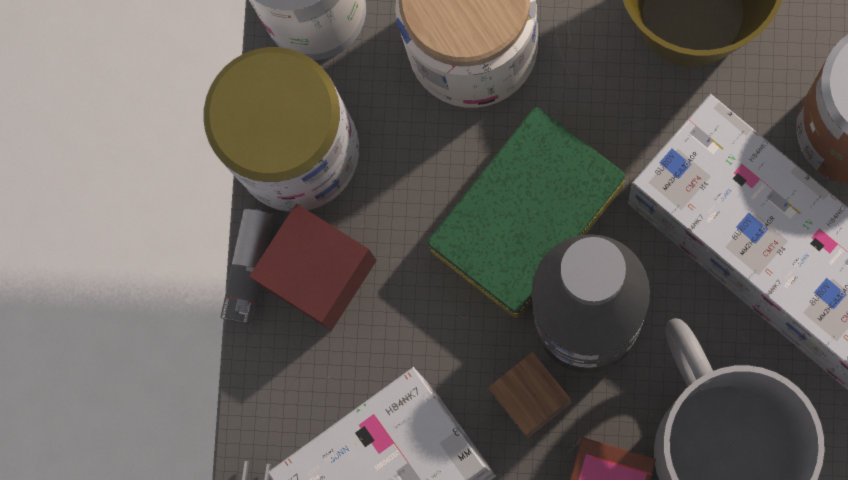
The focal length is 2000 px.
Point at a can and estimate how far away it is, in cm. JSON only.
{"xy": [281, 128], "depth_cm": 106.9}
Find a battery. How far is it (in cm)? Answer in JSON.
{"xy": [245, 264], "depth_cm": 115.3}
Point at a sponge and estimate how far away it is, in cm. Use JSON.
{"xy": [525, 209], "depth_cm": 113.3}
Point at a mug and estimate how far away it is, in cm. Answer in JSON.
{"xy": [735, 422], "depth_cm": 113.5}
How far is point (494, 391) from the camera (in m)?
1.104
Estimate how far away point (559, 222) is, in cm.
113.0
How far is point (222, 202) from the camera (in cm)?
207.3
